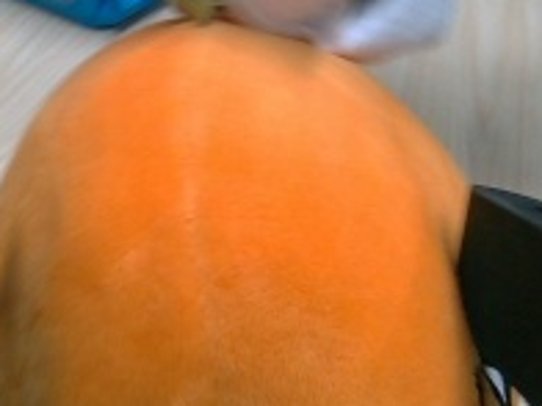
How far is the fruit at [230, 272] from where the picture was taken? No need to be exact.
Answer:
roughly 8cm
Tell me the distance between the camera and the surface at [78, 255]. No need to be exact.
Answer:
roughly 8cm
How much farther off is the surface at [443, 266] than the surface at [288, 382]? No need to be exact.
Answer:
roughly 2cm
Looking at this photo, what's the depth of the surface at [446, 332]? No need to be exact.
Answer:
roughly 9cm
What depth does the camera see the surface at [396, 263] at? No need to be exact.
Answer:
roughly 9cm
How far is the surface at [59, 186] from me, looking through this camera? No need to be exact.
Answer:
roughly 9cm
